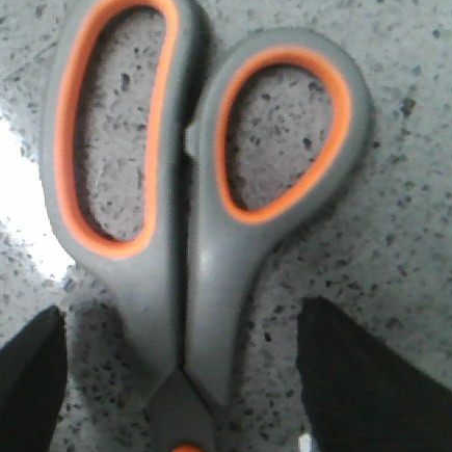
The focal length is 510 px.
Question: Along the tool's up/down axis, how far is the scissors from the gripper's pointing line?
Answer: 10 mm up.

